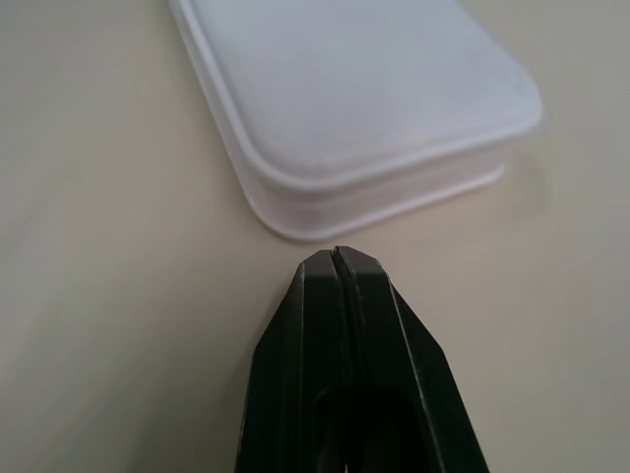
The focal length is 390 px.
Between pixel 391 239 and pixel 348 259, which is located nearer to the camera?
pixel 348 259

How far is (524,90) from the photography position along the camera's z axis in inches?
4.12

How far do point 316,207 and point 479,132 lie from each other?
44mm

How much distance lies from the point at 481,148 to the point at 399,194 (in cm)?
2.4

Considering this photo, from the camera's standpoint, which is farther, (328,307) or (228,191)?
(228,191)

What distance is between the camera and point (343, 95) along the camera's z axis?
0.323 ft

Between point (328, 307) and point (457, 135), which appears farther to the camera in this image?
point (457, 135)

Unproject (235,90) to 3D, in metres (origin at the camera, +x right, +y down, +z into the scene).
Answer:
(-0.019, -0.037, 0.098)

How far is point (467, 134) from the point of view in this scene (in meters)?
0.094

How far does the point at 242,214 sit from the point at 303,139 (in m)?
0.034

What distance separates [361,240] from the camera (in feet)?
0.362

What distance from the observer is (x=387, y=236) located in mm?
112

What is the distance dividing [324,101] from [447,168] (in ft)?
0.120

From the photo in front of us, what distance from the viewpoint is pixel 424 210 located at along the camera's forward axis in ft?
0.384

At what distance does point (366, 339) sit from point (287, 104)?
0.201 feet

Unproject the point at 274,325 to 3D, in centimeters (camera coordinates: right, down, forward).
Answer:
(-0.6, 1.6, 6.9)

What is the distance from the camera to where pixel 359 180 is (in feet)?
0.290

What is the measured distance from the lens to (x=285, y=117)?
3.66 inches

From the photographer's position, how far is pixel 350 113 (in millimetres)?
95

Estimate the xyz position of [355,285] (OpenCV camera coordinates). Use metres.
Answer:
(0.008, 0.009, 0.070)

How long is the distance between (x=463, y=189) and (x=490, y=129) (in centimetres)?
2.5
